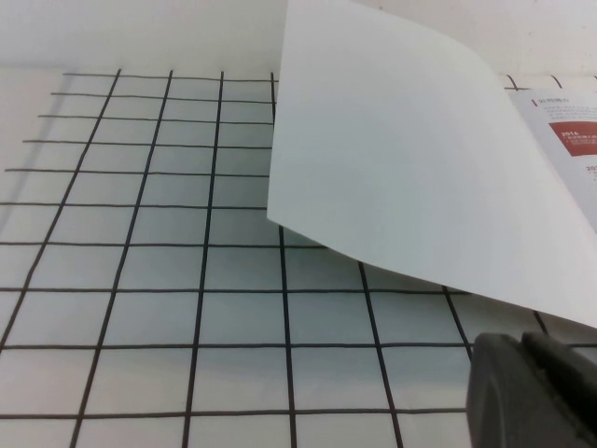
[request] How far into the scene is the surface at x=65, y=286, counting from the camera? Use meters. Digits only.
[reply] 0.33
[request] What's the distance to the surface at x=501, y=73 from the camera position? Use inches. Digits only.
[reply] 22
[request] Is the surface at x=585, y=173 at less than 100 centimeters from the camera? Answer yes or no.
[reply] yes
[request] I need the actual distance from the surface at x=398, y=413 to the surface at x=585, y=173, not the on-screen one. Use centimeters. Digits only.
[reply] 27
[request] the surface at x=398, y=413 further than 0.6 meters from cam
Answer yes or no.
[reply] no
